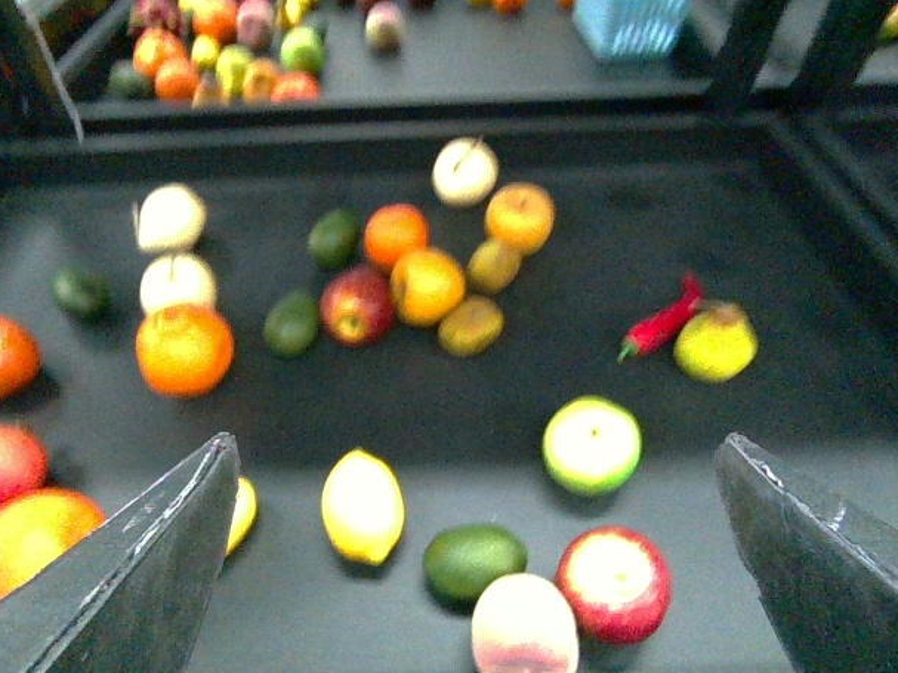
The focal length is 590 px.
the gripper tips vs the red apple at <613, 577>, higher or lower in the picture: Higher.
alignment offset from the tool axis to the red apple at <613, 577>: 5.1 inches right; 12.0 inches down.
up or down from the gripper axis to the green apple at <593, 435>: Down.
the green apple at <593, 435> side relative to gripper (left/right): Right.
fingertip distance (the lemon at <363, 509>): 16.1 inches.
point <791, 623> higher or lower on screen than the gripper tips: Lower.
